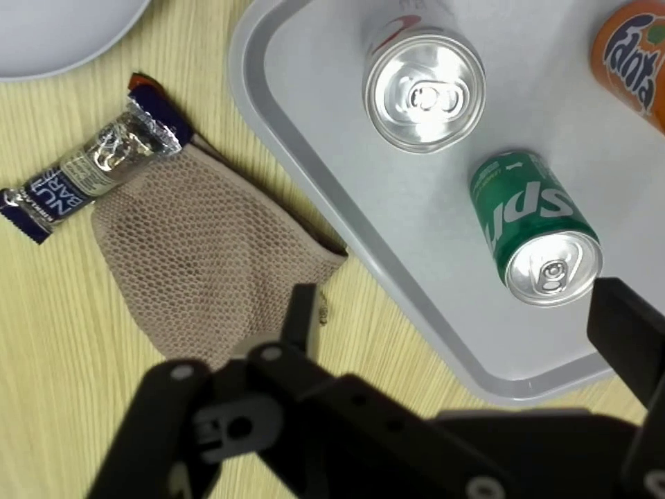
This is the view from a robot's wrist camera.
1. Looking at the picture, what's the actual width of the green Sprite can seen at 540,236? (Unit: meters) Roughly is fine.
Approx. 0.05 meters.
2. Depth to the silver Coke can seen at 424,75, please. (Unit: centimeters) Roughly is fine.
Approx. 22 centimeters.
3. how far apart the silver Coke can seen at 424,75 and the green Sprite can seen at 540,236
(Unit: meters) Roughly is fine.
Approx. 0.11 meters.
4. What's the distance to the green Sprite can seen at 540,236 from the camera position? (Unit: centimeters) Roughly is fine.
Approx. 27 centimeters.
